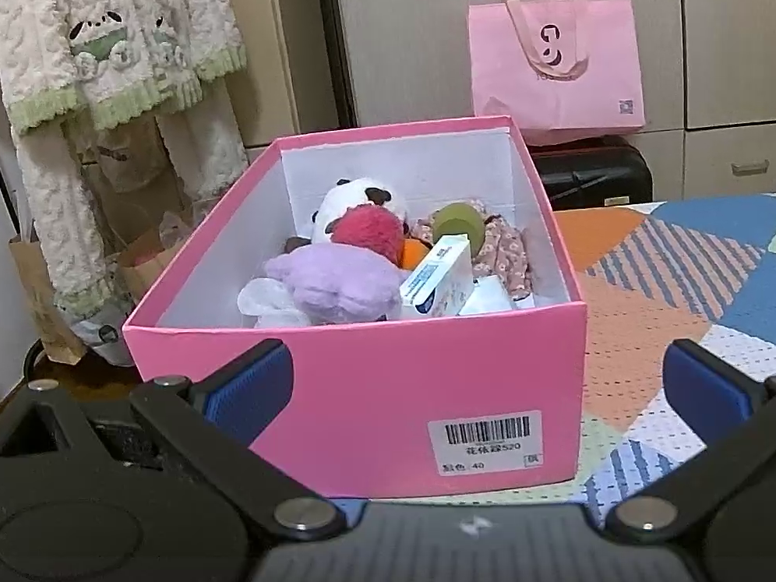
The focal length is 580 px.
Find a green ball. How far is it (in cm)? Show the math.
Location: (458, 223)
Opposite edges: (433, 217), (483, 234)
Apparent size = √((483 − 433)² + (234 − 217)²) = 53 px
True size ≈ 4.1 cm
Depth = focal length × true size / apparent size = 580 × 4.1 / 53 = 44.9 cm
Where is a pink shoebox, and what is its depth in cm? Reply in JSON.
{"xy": [388, 391], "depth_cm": 23.5}
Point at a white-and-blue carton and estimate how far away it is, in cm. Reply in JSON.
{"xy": [439, 282], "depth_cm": 35.2}
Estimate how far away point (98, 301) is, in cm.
89.0
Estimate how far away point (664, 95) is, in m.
1.206
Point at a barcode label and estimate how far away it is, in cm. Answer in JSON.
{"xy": [488, 442], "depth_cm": 24.9}
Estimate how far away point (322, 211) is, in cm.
46.2
